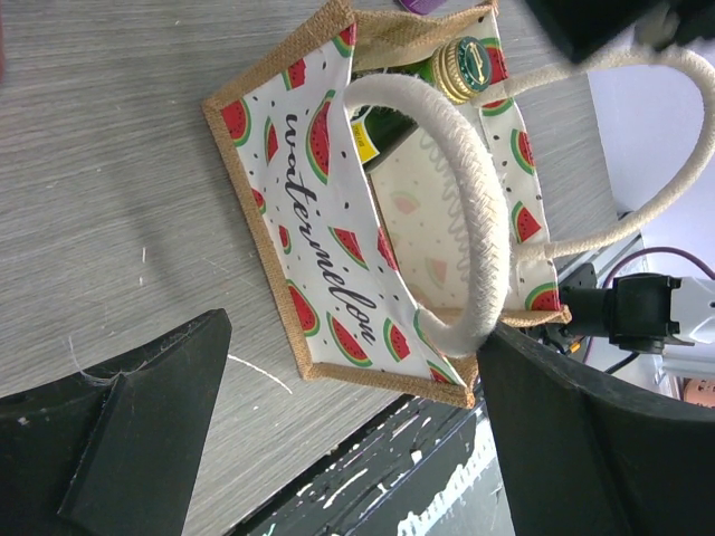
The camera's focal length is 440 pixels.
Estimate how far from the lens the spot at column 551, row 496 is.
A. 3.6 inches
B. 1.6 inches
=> A
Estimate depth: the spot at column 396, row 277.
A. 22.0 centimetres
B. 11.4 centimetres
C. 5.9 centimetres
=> A
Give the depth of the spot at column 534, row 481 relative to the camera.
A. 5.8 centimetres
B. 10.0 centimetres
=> B
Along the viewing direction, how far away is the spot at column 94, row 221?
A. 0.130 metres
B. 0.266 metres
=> B
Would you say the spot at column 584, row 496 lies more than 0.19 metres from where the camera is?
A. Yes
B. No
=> B
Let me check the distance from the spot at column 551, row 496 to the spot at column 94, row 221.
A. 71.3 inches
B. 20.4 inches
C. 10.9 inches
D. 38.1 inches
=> C
